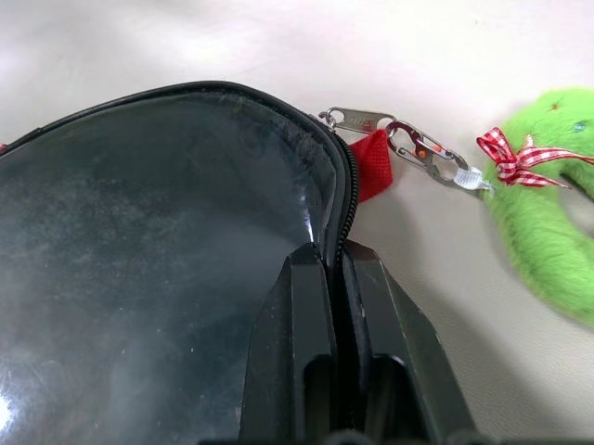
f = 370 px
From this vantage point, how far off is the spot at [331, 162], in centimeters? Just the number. 10.4
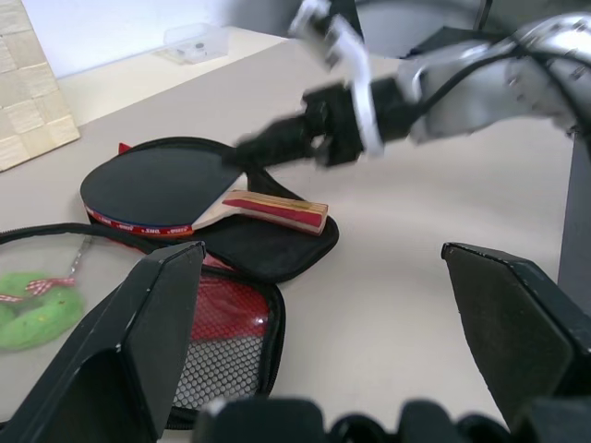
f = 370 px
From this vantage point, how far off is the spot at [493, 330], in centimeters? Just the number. 7.9
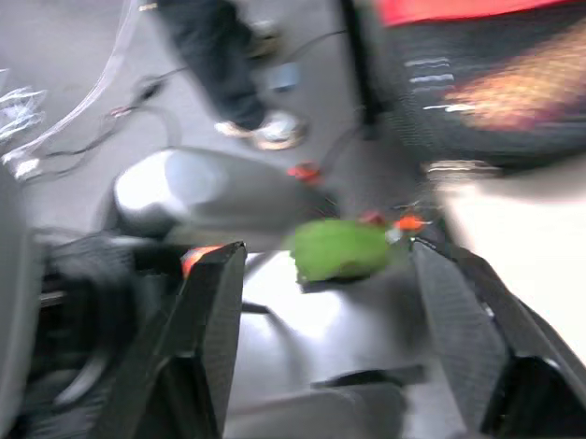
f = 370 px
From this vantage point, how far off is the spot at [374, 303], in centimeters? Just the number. 86.2
